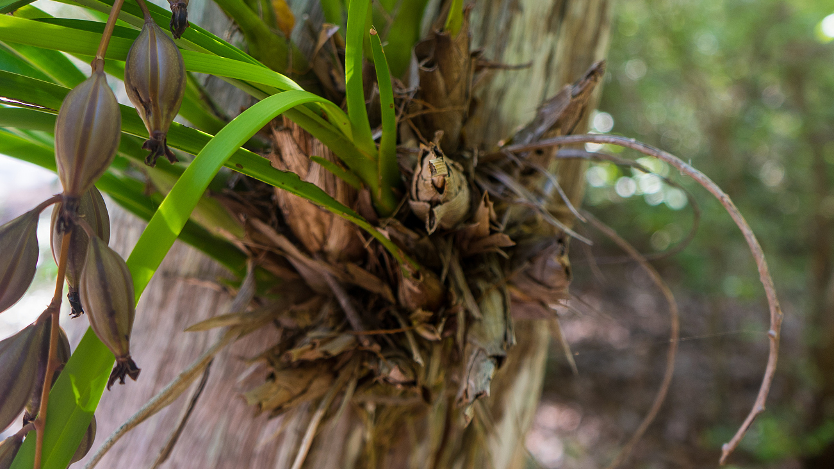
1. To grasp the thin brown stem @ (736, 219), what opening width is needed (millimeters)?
3
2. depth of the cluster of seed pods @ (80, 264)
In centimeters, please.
21
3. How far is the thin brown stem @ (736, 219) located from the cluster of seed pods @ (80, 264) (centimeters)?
21
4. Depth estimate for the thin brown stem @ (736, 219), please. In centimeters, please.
29
